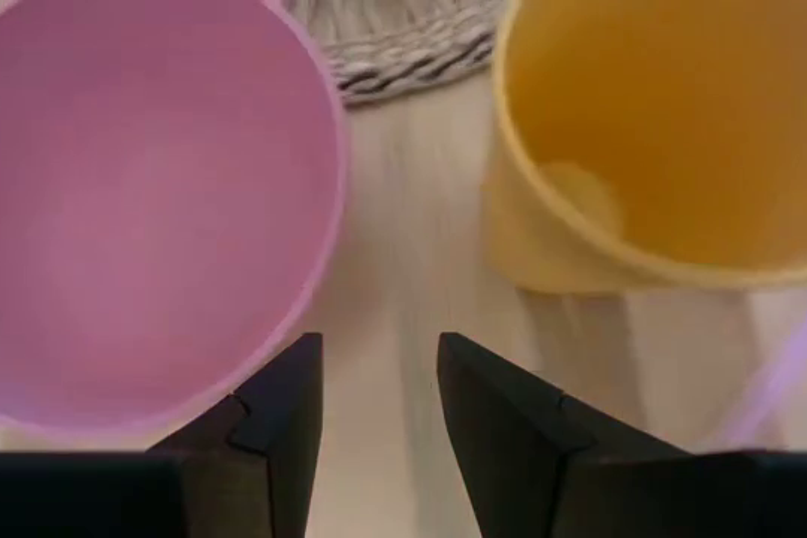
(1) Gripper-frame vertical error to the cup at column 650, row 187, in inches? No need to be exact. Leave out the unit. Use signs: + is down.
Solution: -1
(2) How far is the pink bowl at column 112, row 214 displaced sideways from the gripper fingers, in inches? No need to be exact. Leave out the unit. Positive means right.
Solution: -4
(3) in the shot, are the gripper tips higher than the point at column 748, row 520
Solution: yes
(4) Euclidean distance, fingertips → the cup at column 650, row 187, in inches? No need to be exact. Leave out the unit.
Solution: 5
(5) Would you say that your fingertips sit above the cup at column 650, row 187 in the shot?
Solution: no
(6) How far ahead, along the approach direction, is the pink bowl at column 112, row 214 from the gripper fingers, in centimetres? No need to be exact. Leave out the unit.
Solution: 10
